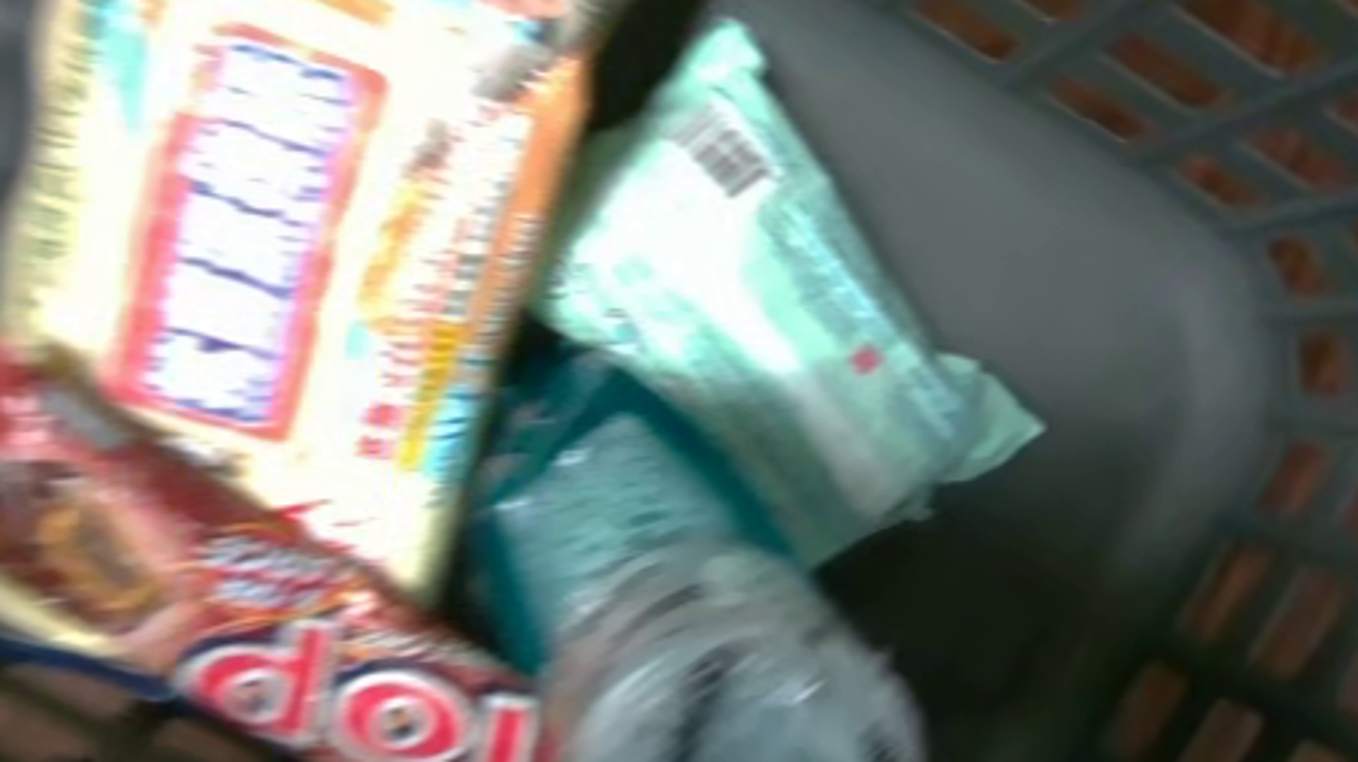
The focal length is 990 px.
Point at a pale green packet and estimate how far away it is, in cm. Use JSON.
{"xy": [721, 282], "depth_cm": 22.5}
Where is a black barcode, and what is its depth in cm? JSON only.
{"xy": [727, 152], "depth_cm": 22.4}
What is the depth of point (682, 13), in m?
0.236
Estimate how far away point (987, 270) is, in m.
0.249
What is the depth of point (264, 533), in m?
0.217
